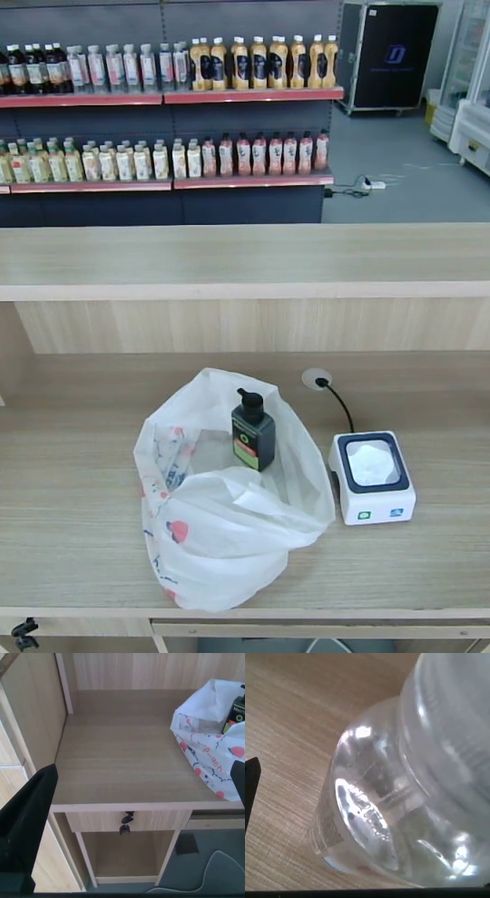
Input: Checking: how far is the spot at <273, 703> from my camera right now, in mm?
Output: 230 millimetres
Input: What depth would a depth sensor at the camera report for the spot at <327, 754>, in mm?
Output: 230 millimetres
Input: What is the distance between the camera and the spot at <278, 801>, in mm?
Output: 200 millimetres
